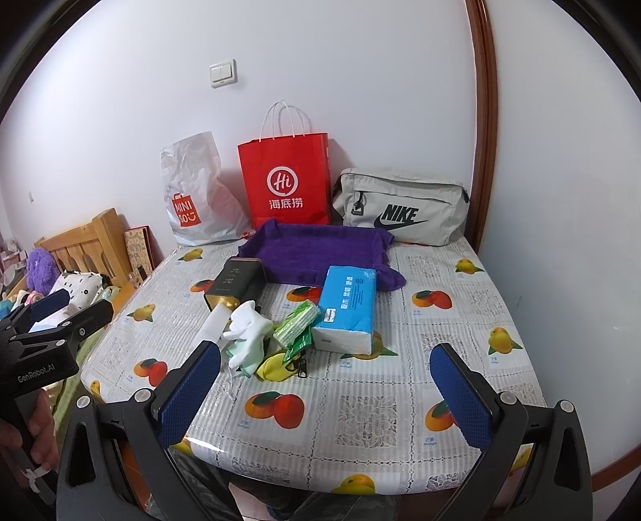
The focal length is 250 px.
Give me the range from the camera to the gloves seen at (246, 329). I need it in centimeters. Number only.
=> 33.7
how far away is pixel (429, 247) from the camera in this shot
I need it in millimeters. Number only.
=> 615
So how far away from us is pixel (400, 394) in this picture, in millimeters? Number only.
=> 302
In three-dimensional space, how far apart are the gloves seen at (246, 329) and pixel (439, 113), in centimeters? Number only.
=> 76.4
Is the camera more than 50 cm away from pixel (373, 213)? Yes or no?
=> Yes
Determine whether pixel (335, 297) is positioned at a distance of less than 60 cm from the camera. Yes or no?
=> Yes
